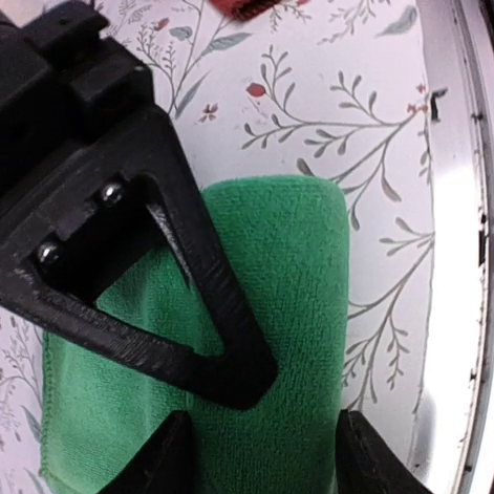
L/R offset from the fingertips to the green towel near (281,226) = right 0.4 cm
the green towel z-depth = 9.1 cm
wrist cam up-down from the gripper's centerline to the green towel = up 5.3 cm
